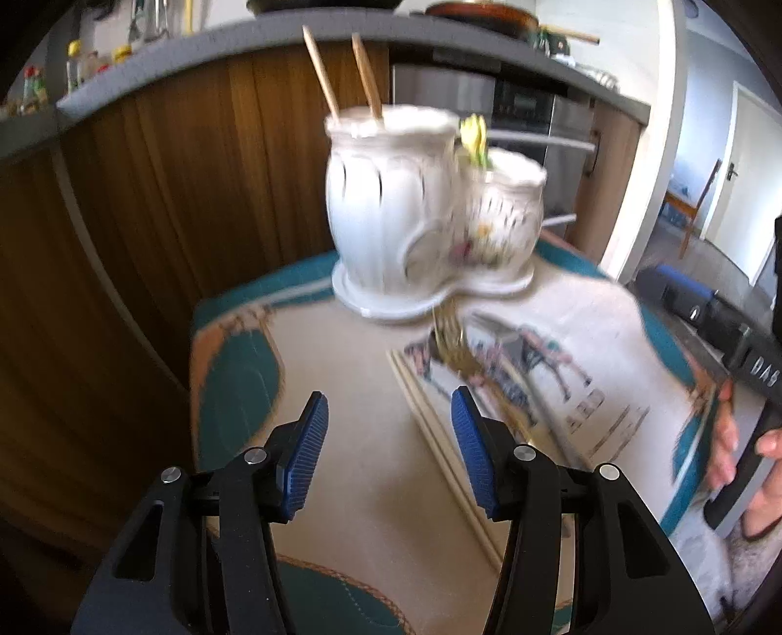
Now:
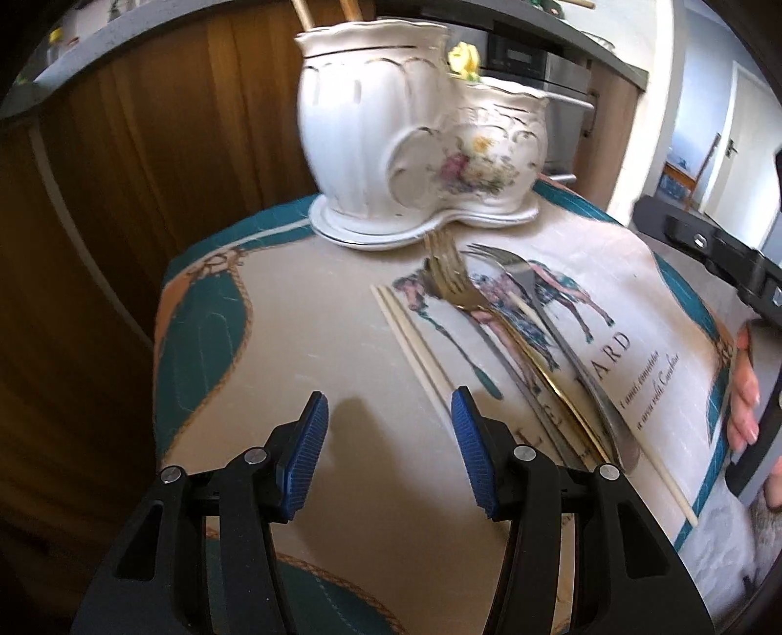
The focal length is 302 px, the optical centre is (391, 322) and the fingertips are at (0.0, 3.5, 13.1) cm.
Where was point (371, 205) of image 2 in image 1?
[387, 285]
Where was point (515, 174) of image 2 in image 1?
[512, 254]
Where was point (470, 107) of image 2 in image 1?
[477, 196]
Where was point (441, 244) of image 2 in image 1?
[445, 315]
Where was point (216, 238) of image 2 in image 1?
[243, 291]
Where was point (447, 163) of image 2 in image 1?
[454, 247]
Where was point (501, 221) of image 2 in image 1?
[498, 290]
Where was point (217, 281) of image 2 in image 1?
[250, 338]
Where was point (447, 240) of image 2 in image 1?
[450, 311]
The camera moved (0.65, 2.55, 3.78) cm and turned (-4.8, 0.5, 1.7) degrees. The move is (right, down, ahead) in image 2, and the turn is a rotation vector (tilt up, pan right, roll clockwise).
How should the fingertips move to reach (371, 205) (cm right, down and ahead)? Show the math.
Match in image 1: (387, 285)
Lens distortion: too large to triangulate
Depth ≈ 16.8 cm
Right of the camera ≈ -1.2 cm
Down from the camera ≈ -6.9 cm
From the fingertips = (right, down, depth) - fingertips = (-1.2, -6.9, 16.8) - (0.0, 3.5, 13.1) = (-1.2, -10.4, 3.7) cm
Would the fingertips close on that exact spot? no
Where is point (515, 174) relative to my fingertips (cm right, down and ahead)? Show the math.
Match in image 1: (512, 254)
Lens distortion: too large to triangulate
Depth ≈ 17.0 cm
Right of the camera ≈ 8.2 cm
Down from the camera ≈ -9.8 cm
From the fingertips = (right, down, depth) - fingertips = (8.2, -9.8, 17.0) - (0.0, 3.5, 13.1) = (8.2, -13.3, 3.9) cm
Would the fingertips close on that exact spot? no
